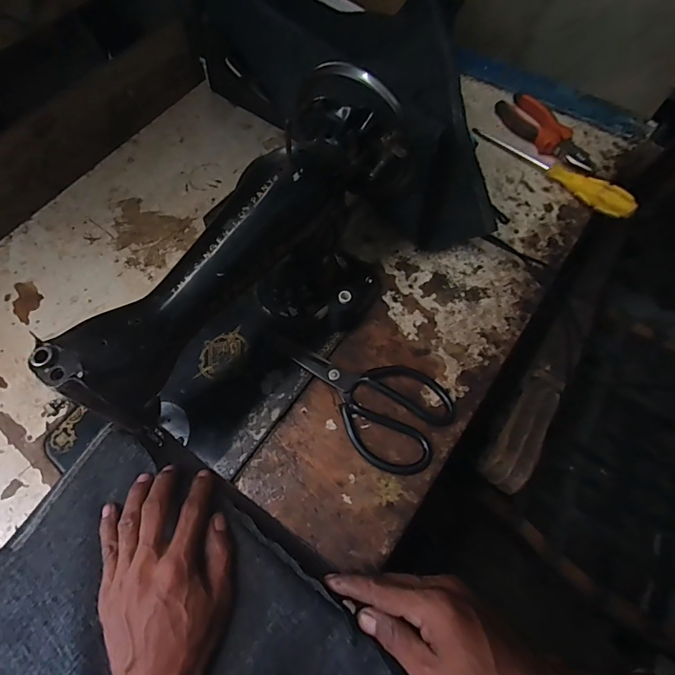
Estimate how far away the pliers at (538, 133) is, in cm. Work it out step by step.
Edges: (500, 100), (595, 173)
Physical size across the line of sight ≈ 16.4 cm
Size in pixels = sqrt((595 - 500)^2 + (173 - 100)^2) = 120 px
Focal length ≈ 420 px
Depth = focal length * physical size / size in pixels = 420 * 16.4 / 120 = 57.4 cm
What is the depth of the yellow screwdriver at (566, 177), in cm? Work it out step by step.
Edges: (473, 133), (636, 208)
Physical size across the line of sight ≈ 23.4 cm
Size in pixels = sqrt((636 - 473)^2 + (208 - 133)^2) = 179 px
Depth = focal length * physical size / size in pixels = 420 * 23.4 / 179 = 54.9 cm
